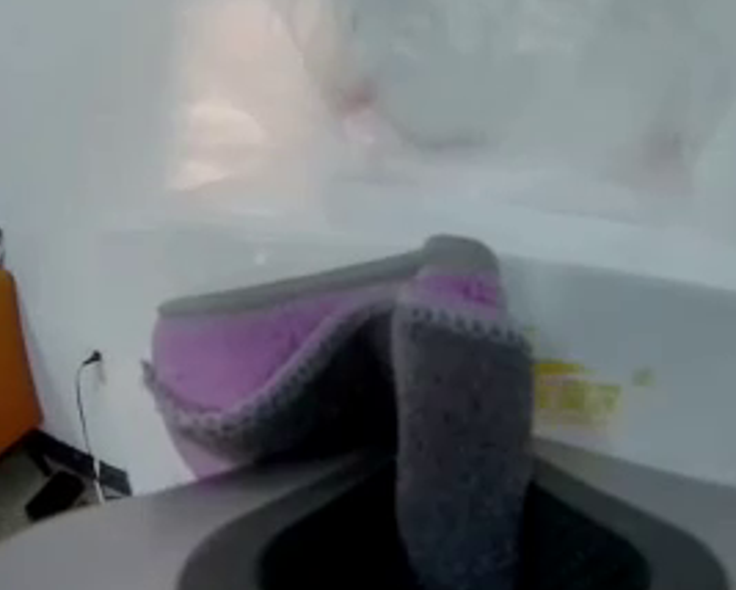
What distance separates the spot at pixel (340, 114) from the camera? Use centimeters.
~53.8 cm

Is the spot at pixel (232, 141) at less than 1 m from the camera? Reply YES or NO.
YES

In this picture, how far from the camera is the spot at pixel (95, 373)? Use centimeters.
~80.0 cm

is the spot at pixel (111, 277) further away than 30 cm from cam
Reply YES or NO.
YES

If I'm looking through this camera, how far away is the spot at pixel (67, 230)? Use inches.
~28.4 in

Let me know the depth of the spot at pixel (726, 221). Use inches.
~18.0 in

